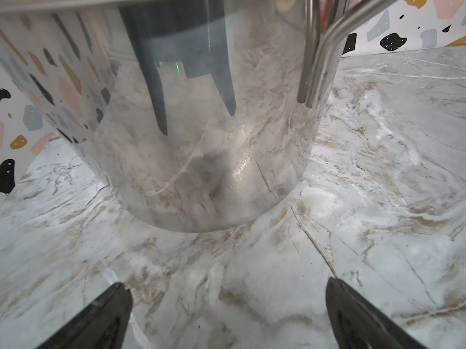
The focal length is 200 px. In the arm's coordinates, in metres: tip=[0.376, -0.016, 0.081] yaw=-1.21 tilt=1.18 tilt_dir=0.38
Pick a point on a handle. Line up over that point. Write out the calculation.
Handle: at (344, 28)
Going straight down, the gripper lands at: (235, 316)
Gap right in the picture ≈ 0.061 m
Gap up in the picture ≈ 0.089 m
Picture right, in the arm's axes = (cos(yaw), sin(yaw)) = (cos(-1.21), sin(-1.21)) = (0.353, -0.936)
Picture up, in the arm's axes = (-sin(yaw), cos(yaw)) = (0.936, 0.353)
Move = gap right × picture right + gap up × picture up = 0.061 × (0.353, -0.936) + 0.089 × (0.936, 0.353) = (0.105, -0.026) m
Target = tip + move = (0.376, -0.016) + (0.105, -0.026) = (0.481, -0.042) m
Distance to move = √(0.105² + (-0.026)²) = 0.108 m
Lined up already (within 0.02 m)? 0.108 ≥ 0.02, so no
